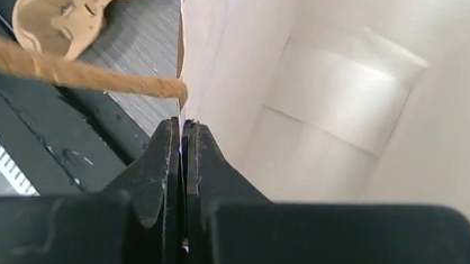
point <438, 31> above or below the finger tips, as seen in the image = above
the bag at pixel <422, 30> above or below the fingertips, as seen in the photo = above
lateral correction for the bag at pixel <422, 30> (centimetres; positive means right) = 17.1
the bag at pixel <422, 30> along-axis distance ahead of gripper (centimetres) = 15.5
